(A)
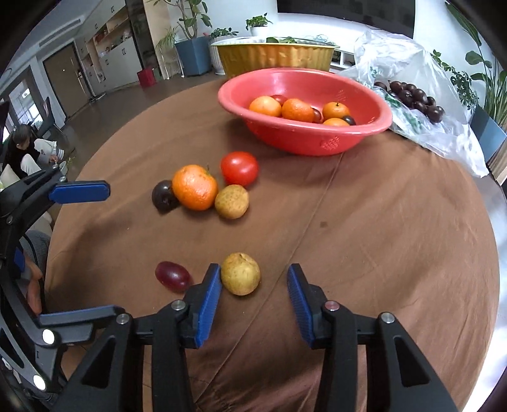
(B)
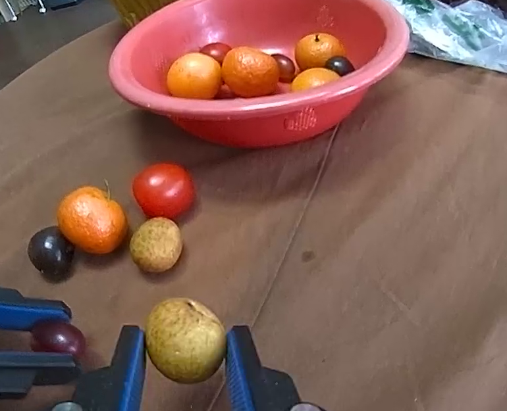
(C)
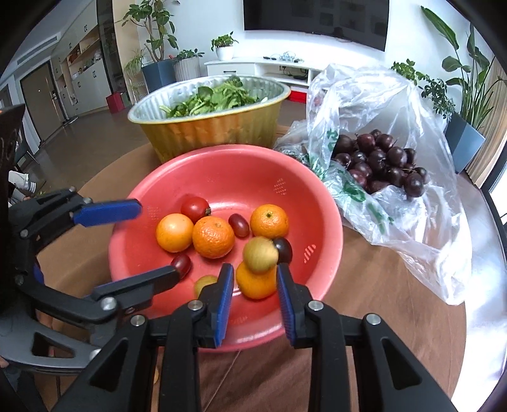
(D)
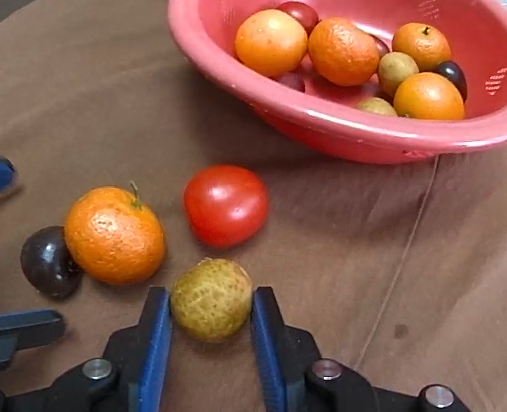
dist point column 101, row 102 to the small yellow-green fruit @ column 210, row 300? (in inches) 5.9 inches.
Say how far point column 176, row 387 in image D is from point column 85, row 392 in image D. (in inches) 2.5 inches.
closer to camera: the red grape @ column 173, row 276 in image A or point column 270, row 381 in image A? Point column 270, row 381 in image A.
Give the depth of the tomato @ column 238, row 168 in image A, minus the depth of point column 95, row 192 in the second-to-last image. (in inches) -4.0 inches.
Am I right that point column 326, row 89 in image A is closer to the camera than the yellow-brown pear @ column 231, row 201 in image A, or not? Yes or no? No.
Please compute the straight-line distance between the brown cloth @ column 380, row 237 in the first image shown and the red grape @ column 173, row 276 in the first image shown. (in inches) 6.3 inches.
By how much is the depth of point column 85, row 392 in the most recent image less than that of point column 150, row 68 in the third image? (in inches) 54.9 inches.
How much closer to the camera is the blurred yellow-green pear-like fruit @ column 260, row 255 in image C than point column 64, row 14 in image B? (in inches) 75.6 inches.
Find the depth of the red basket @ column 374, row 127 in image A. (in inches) 4.9 inches.
